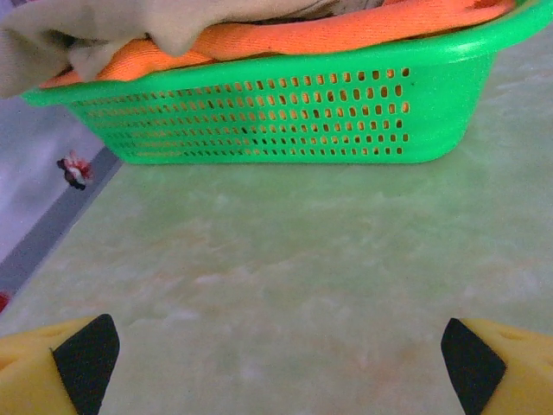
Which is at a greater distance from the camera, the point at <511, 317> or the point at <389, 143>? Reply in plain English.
The point at <389, 143> is more distant.
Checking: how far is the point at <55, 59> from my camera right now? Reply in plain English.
7.3 inches.
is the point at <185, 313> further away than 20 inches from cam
No.
